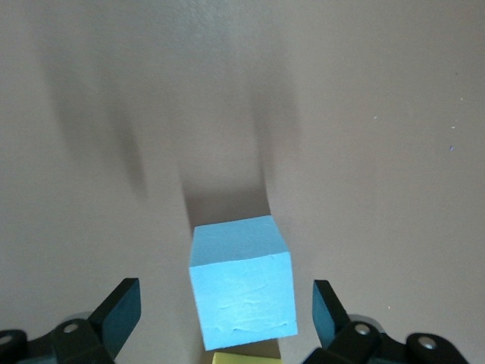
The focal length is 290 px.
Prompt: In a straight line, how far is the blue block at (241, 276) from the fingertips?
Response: around 1.5 cm

